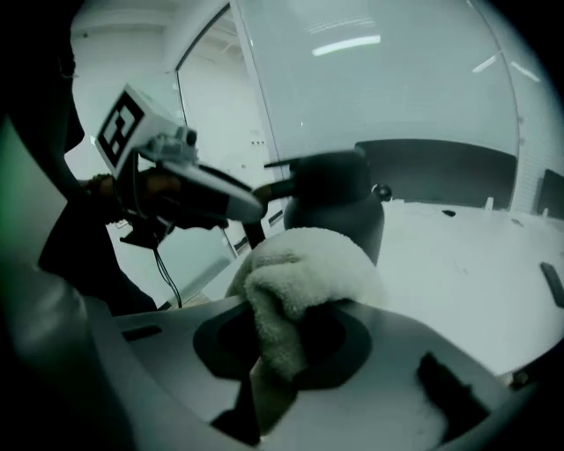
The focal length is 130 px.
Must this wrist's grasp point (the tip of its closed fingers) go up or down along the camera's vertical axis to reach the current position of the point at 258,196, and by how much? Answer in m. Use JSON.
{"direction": "up", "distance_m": 0.082}

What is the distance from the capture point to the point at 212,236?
57.95 inches

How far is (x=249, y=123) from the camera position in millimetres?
1813

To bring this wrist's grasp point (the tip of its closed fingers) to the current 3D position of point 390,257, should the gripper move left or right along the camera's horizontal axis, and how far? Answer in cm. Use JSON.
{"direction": "right", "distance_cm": 24.8}

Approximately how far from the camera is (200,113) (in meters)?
1.213

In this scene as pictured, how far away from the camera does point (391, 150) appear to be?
37.8 centimetres

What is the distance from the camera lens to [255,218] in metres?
0.127

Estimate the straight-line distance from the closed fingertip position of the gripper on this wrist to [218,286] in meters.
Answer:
0.264

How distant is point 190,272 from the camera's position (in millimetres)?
1292

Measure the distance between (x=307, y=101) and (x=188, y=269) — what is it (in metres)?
1.785

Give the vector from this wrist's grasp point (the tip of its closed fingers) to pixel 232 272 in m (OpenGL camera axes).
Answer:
(-0.134, -0.075, -0.226)

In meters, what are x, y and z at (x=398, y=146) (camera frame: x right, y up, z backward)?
(0.420, 0.289, -0.357)

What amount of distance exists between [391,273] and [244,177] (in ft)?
6.304

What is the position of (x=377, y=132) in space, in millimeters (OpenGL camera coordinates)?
(367, 366, -399)

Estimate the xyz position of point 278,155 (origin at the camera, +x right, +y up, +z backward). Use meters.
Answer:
(-0.036, 0.371, -0.660)

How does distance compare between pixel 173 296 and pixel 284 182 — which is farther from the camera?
pixel 173 296

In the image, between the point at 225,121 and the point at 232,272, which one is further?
the point at 225,121

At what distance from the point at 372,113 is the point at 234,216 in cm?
63.1

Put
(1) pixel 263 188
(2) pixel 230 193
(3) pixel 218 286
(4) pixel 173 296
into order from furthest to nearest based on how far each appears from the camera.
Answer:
(4) pixel 173 296 > (3) pixel 218 286 > (1) pixel 263 188 > (2) pixel 230 193

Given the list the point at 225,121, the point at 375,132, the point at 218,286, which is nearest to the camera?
the point at 218,286

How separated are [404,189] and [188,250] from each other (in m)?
1.811

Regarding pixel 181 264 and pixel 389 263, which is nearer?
pixel 389 263

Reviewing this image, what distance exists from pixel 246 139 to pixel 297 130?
163.3 centimetres

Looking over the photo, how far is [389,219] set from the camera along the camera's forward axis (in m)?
0.373

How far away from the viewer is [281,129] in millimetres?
586

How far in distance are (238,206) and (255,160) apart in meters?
2.089

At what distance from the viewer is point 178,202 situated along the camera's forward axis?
0.311 feet
